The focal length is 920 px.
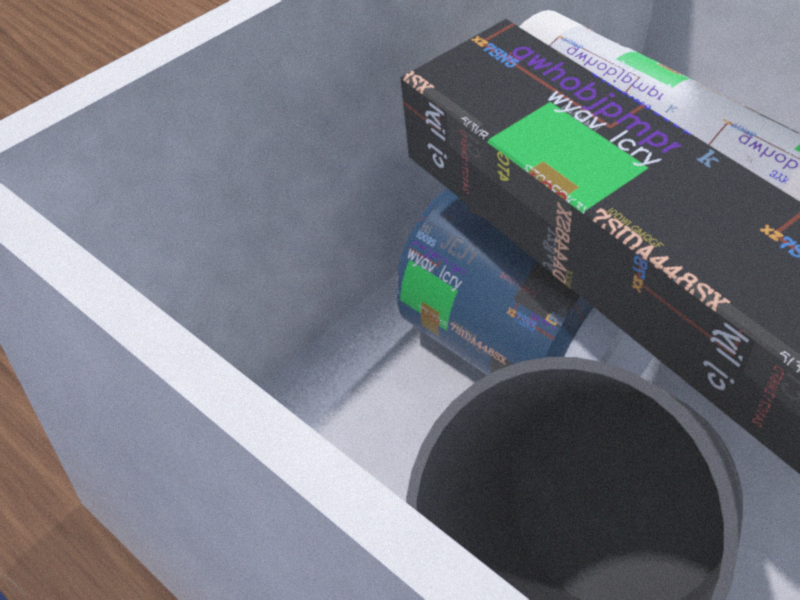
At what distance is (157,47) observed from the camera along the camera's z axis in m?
0.27

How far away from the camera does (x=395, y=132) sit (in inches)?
14.79

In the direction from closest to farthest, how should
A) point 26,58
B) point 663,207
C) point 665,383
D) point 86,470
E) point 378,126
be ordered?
point 663,207 < point 86,470 < point 378,126 < point 665,383 < point 26,58

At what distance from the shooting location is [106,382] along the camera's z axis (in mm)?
223

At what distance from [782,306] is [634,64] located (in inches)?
5.46

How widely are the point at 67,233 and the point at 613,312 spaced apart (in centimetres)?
16.4

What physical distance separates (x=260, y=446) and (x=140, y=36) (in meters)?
0.47

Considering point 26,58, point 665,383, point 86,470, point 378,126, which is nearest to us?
point 86,470

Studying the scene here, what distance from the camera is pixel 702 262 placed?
246 mm

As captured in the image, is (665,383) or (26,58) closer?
(665,383)

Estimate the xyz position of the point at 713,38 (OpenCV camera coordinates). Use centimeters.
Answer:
(17.0, -14.2, 49.8)

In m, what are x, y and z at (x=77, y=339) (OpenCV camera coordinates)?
(-0.077, 0.009, 0.218)

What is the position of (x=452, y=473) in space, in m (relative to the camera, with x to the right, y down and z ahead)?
(0.015, 0.050, 0.262)

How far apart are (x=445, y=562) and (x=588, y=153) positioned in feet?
0.50

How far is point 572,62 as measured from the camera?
0.30m

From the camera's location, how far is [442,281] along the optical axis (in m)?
0.36

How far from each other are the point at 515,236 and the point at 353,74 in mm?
88

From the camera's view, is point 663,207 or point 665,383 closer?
point 663,207

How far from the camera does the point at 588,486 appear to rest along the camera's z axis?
12.80 inches

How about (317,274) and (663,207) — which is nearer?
(663,207)

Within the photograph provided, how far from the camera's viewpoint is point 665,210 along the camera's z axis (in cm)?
25.9

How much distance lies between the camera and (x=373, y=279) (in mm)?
425
